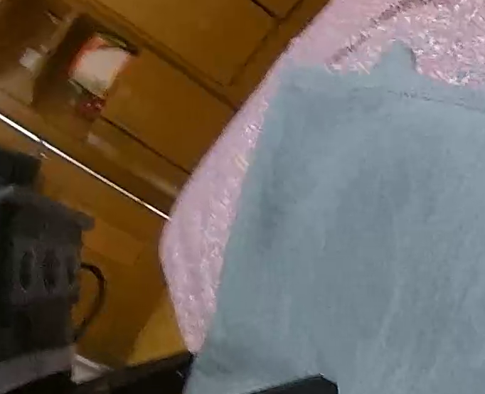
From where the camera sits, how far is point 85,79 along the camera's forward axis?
1.78 meters

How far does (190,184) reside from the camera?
1.655 ft

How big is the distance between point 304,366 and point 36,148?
211.9 cm

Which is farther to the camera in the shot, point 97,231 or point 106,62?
point 97,231

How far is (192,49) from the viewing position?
1786 mm

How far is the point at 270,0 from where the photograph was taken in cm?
184.4

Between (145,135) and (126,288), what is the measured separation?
770 millimetres

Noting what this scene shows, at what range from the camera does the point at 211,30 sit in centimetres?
179.3

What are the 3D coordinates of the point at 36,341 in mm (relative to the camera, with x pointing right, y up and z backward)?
(-85, -50, -155)

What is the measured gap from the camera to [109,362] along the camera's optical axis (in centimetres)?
218.0

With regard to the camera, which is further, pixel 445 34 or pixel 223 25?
pixel 223 25

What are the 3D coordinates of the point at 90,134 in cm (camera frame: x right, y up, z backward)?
(-71.2, 31.1, -194.9)

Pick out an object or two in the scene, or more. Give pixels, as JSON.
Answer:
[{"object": "pants", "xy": [426, 307]}]

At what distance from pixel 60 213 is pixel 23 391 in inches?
2.89

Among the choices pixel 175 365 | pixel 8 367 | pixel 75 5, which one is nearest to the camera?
pixel 8 367

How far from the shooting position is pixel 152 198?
2150 millimetres

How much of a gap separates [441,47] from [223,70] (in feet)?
5.62

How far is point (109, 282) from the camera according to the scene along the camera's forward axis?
2138 millimetres
